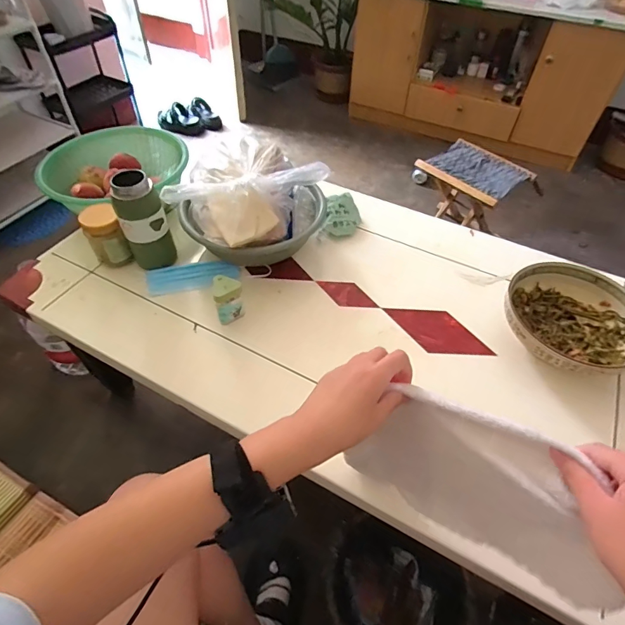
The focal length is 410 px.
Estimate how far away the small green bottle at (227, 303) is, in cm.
71.0
